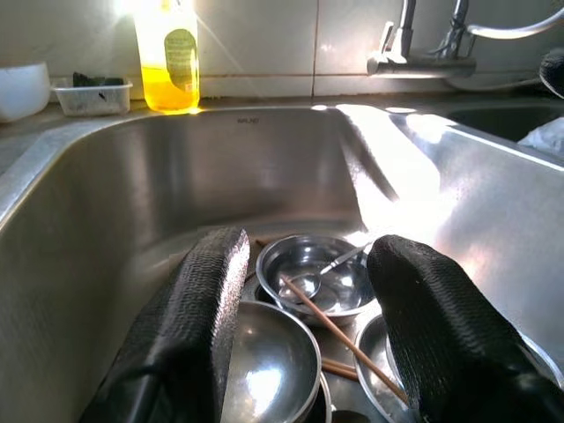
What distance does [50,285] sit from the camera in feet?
0.806

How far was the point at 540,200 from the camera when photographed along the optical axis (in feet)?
1.132

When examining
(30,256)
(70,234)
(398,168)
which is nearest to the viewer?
(30,256)

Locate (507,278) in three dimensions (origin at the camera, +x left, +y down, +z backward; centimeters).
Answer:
(-22.3, 7.1, -36.2)

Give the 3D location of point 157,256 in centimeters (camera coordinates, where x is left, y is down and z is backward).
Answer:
(16.6, 6.2, -45.6)

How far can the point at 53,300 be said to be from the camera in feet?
0.804

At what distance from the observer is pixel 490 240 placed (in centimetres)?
38.4

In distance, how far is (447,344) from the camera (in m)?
0.061

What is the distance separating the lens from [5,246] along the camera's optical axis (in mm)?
203

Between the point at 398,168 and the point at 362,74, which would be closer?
the point at 398,168

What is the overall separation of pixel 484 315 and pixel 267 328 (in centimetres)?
30.3

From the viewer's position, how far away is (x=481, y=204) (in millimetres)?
402

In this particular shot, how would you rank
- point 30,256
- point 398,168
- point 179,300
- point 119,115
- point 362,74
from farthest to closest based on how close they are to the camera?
point 362,74 > point 398,168 > point 119,115 > point 30,256 > point 179,300

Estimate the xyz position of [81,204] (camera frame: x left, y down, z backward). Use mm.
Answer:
(191, -3, -330)

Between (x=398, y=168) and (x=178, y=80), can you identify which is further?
(x=398, y=168)

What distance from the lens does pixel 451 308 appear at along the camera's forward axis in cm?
6.3

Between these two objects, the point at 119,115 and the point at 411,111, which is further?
the point at 411,111

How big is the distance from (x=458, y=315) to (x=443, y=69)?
0.531 meters

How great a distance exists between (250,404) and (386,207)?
339 mm

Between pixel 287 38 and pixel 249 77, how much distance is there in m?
0.081

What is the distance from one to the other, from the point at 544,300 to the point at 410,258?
1.101 ft

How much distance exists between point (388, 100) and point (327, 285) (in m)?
0.318

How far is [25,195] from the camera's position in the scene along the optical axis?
0.790 feet
